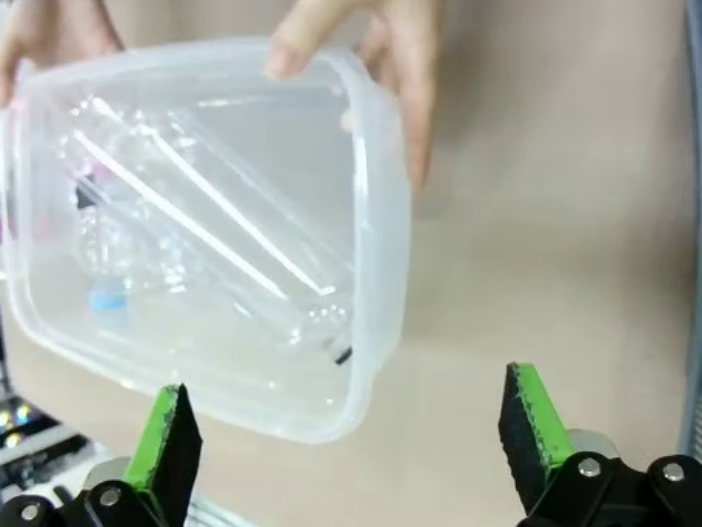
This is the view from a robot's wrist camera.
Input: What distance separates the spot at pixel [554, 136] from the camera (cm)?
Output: Approximately 37 cm.
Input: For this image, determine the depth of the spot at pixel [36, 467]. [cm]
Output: The camera is 202 cm from the spot at pixel [36, 467].
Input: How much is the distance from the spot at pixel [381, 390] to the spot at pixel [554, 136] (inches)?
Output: Straight line: 10 in.
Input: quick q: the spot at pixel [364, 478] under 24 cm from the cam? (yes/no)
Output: No
